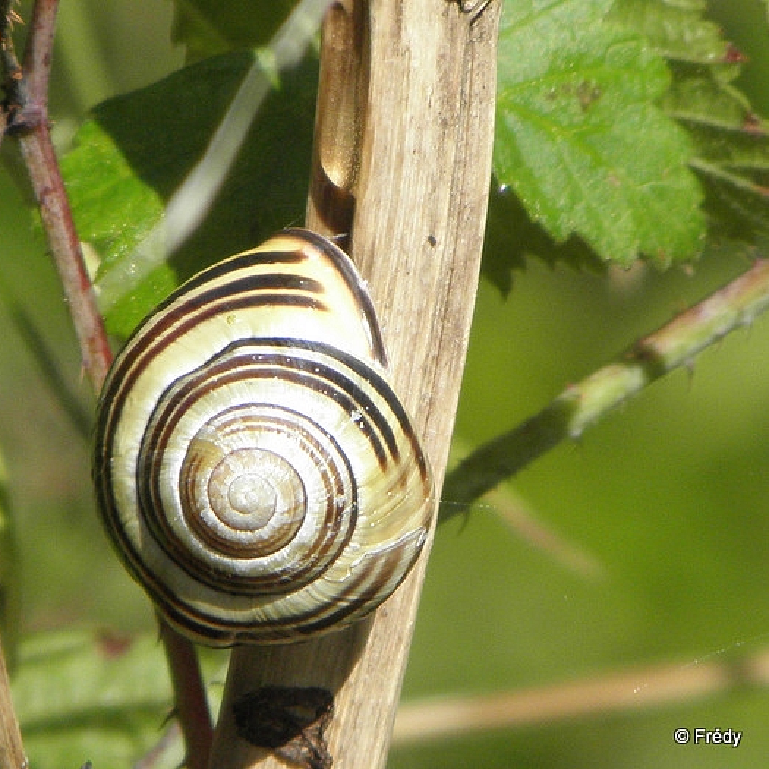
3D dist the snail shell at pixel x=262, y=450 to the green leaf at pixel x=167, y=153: 2.0 centimeters
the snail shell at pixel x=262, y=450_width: 2.0 centimeters
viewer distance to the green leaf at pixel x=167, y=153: 8.4 centimeters
